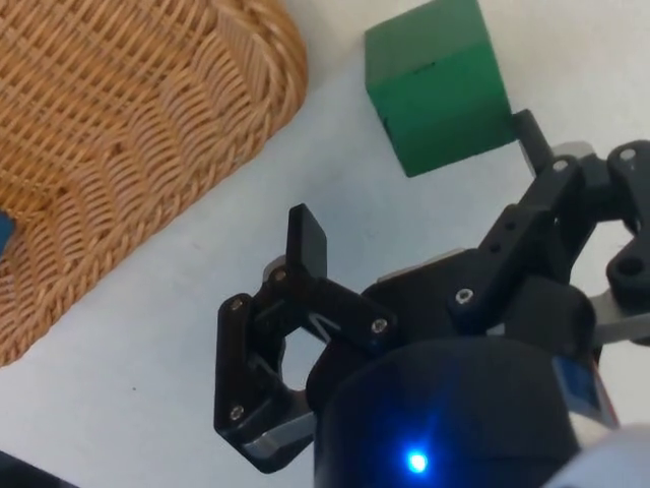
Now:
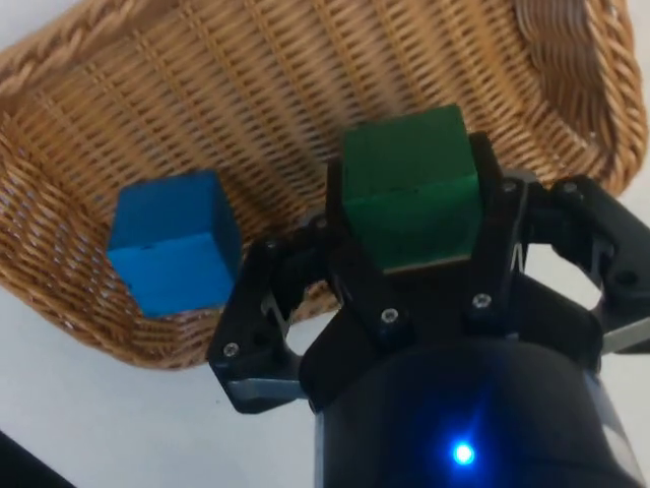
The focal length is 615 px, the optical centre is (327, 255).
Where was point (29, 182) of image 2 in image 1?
out of view
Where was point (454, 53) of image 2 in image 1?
out of view
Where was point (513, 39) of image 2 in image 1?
out of view
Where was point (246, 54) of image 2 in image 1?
out of view
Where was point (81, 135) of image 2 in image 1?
out of view
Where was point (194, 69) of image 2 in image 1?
out of view
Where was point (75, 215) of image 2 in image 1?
out of view
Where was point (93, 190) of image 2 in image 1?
out of view
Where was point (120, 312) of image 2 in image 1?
out of view
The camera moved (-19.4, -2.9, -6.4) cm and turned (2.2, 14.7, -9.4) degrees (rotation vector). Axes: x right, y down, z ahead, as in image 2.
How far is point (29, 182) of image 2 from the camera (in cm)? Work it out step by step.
Match in image 1: out of view, so can't triangulate
Estimated depth ≈ 31.1 cm
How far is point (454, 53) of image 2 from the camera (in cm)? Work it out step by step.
Match in image 1: out of view, so can't triangulate
Estimated depth ≈ 28.6 cm
